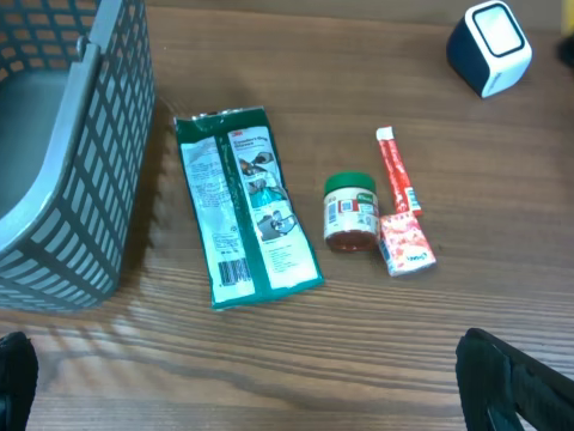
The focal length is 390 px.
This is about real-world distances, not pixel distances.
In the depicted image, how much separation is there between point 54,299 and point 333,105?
1.566 feet

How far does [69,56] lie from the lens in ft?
1.789

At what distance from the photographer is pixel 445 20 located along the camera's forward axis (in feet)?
2.414

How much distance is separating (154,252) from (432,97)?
501mm

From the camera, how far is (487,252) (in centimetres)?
53.6

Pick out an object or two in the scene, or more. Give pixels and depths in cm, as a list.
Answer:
- scanner [488, 48]: 61.4 cm

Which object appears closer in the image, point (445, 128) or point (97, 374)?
point (97, 374)

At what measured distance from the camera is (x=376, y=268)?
50.9cm

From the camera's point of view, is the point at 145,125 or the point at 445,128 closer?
the point at 145,125

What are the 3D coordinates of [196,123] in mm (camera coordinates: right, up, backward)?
(-134, 135, -566)

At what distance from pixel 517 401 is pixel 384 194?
0.498 m

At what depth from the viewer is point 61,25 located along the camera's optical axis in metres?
0.500

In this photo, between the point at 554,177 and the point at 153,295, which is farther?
the point at 554,177

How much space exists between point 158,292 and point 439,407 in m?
0.348

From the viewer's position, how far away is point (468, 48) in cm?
63.6

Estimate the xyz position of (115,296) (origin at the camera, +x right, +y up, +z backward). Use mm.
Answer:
(-210, -99, -457)

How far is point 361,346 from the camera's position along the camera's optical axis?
0.462 m

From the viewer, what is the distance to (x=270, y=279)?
0.470 metres
